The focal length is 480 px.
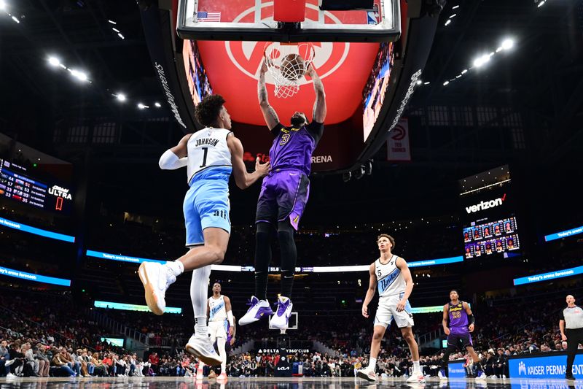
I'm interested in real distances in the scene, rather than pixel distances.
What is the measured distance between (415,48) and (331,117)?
112 inches

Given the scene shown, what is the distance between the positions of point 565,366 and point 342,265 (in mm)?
26571

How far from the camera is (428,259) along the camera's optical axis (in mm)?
35500

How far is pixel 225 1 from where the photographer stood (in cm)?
494

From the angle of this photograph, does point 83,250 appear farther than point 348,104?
Yes

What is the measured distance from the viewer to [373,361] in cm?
687

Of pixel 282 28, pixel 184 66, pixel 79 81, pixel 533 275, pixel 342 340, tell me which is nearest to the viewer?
pixel 282 28

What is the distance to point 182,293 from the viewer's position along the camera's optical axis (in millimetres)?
35750

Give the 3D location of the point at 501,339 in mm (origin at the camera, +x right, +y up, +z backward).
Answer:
(11441, -7880, -26469)

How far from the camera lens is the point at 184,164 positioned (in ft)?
17.2

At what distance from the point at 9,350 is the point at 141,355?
1510 cm

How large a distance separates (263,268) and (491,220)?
2466 cm

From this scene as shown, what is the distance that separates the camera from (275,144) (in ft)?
18.7

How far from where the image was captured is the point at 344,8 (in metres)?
4.68

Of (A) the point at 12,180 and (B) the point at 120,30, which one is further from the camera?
(A) the point at 12,180

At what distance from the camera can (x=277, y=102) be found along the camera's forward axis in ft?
25.7

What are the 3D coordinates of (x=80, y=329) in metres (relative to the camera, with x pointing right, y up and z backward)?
(-11.62, -7.43, -26.70)

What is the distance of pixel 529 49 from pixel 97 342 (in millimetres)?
26023

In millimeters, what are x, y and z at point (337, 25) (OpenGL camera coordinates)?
(452, 1643, -4730)

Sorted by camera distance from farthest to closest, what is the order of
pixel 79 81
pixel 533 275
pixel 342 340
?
pixel 342 340 → pixel 533 275 → pixel 79 81

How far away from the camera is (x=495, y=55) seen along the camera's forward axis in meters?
20.8

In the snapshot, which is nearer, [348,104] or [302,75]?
[302,75]

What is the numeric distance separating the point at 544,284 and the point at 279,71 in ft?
98.8
